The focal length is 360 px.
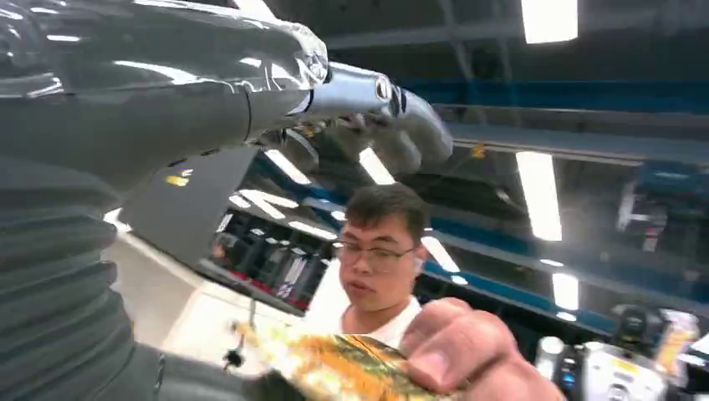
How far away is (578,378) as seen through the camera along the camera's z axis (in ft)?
5.44

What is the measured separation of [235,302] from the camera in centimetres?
54.4
